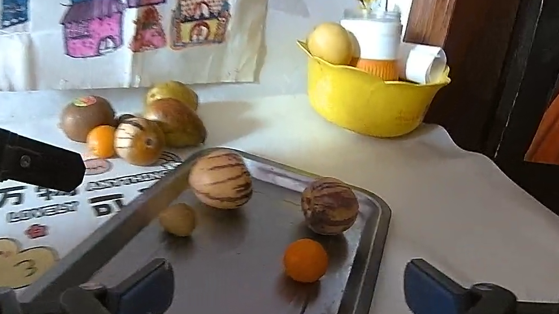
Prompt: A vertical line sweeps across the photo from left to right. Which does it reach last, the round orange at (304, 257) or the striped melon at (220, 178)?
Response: The round orange.

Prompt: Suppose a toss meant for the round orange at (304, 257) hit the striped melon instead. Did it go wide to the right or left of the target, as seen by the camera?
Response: Left.

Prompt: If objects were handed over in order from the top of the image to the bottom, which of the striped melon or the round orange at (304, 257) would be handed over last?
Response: The round orange.

